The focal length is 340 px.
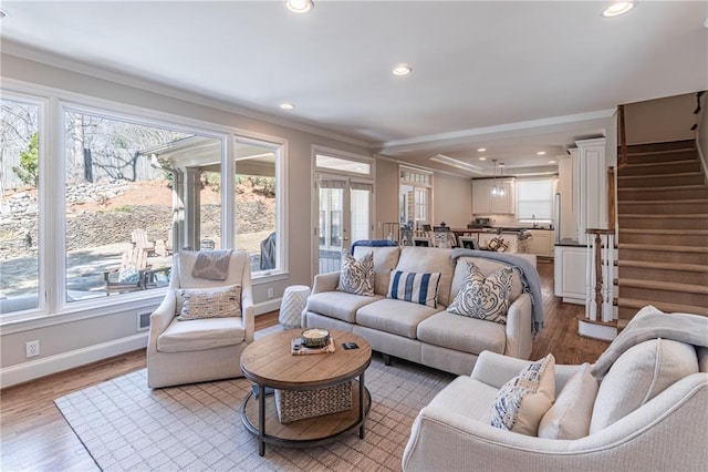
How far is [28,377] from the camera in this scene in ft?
9.28

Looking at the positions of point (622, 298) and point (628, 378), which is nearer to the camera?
point (628, 378)

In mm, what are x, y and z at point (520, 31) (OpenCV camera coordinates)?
(1210, -1483, 2504)

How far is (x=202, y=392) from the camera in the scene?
2.62 meters

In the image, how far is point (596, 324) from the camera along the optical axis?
3793mm

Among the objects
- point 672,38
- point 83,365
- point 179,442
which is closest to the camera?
point 179,442

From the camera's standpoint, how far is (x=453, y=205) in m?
10.2

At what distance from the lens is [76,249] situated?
10.6 feet

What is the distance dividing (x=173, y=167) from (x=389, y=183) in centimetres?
441

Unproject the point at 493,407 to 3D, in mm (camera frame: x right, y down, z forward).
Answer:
(529, 646, 1303)

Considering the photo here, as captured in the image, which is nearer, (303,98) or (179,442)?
(179,442)

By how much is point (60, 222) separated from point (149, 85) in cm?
157

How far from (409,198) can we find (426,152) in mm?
1975

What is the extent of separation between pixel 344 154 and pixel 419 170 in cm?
306

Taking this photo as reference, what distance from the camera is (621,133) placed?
14.0 ft

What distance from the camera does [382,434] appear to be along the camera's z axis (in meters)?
2.11

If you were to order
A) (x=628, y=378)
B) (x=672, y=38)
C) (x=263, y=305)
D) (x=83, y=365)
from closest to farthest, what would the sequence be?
1. (x=628, y=378)
2. (x=672, y=38)
3. (x=83, y=365)
4. (x=263, y=305)

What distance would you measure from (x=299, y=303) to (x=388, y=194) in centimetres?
401

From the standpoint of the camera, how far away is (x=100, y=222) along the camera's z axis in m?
3.39

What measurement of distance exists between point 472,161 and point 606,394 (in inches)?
330

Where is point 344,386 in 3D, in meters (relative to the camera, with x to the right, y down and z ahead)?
(-0.06, 0.95, 2.18)

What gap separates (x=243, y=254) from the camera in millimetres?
3508

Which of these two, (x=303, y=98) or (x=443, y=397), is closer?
(x=443, y=397)
